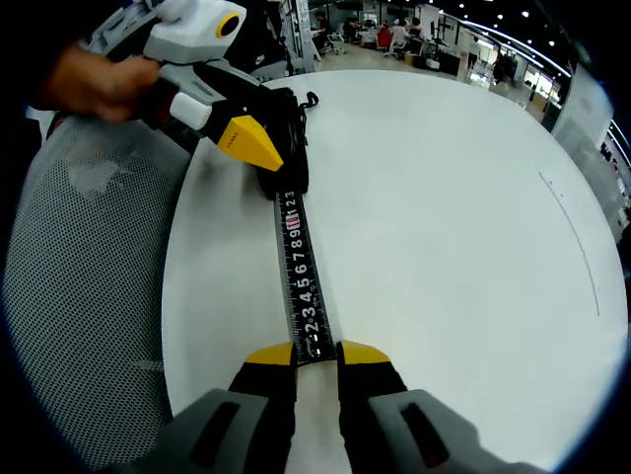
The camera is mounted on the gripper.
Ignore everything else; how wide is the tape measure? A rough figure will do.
2 cm.
